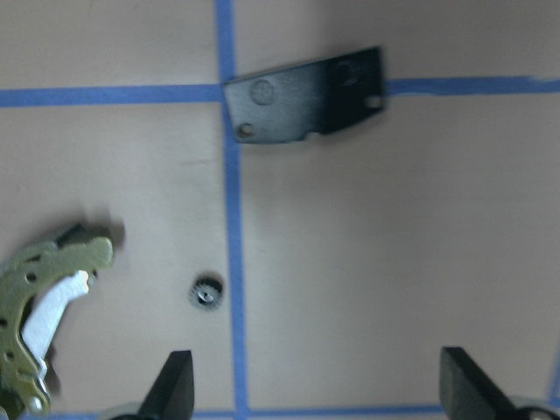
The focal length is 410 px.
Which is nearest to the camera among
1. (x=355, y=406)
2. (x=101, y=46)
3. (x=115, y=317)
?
(x=101, y=46)

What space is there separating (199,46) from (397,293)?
20.2 cm

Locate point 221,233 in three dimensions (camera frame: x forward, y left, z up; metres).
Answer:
(0.263, 0.039, -0.014)

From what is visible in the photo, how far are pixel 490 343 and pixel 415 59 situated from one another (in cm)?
20.8

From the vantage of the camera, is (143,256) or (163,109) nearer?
(163,109)

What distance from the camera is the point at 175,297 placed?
0.278 metres

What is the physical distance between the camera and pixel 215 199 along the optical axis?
0.840 ft

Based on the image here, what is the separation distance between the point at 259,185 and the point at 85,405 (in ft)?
0.714

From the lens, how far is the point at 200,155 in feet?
0.810

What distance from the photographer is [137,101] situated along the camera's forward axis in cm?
23.6

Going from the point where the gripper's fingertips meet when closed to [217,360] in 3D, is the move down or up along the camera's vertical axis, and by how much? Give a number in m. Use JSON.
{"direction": "down", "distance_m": 0.050}

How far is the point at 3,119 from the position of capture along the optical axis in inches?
9.35

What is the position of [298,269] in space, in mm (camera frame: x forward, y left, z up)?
(272, -11, -39)

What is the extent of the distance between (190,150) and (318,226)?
3.67 inches

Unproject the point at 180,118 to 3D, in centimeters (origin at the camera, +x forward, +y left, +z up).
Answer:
(24.0, 6.0, 5.5)

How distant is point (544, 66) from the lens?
0.234 meters

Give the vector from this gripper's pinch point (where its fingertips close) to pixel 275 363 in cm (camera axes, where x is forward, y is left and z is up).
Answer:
(13.6, 1.8, -5.3)

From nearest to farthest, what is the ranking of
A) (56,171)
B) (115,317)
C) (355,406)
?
(56,171)
(115,317)
(355,406)

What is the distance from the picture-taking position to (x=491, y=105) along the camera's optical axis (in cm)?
24.1

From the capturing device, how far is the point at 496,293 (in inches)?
11.11

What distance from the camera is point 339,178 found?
9.96 inches

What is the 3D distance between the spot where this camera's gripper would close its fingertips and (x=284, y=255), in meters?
0.113

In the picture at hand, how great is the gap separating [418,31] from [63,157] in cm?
22.0

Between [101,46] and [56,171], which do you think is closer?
[101,46]

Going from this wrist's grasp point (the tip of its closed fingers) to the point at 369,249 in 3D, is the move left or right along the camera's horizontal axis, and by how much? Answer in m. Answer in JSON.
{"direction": "right", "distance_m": 0.045}

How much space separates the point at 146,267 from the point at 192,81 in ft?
0.407
